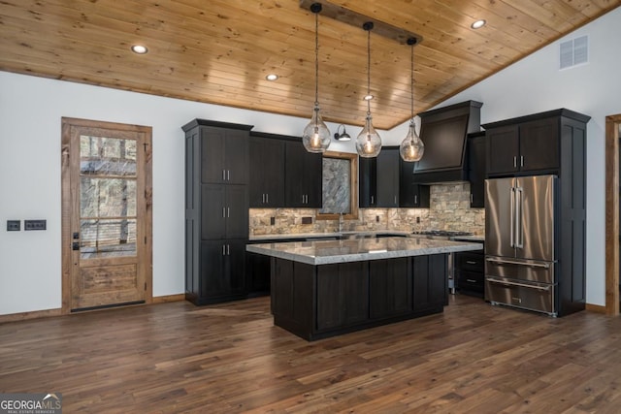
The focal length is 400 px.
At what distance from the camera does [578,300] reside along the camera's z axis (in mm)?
5246

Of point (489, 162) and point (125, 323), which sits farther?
point (489, 162)

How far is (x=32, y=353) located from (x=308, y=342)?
99.4 inches

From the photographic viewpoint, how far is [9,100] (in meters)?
4.70

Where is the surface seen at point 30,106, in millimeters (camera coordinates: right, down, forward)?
(-3343, -1205, 4824)

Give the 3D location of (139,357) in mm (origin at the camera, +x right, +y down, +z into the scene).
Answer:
(-1525, 1340, 3598)

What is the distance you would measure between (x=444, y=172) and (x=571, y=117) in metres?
1.93

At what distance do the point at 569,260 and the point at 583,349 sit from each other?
1658 millimetres

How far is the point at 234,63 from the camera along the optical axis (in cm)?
509

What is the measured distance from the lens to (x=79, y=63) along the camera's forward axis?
4.71 meters

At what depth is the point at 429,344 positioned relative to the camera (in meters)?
3.95

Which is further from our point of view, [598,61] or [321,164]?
[321,164]

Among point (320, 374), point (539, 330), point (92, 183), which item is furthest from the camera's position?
point (92, 183)

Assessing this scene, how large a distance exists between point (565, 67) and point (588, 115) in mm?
766

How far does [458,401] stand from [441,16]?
13.0 feet

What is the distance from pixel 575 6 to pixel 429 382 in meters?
4.79

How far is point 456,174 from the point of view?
637 centimetres

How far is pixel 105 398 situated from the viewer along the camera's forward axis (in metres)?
2.83

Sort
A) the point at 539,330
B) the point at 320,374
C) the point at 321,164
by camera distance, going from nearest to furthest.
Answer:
the point at 320,374
the point at 539,330
the point at 321,164

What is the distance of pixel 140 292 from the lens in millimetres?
5531

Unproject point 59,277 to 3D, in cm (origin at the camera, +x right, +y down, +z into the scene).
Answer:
(-310, 88, 499)

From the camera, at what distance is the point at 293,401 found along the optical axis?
279 cm
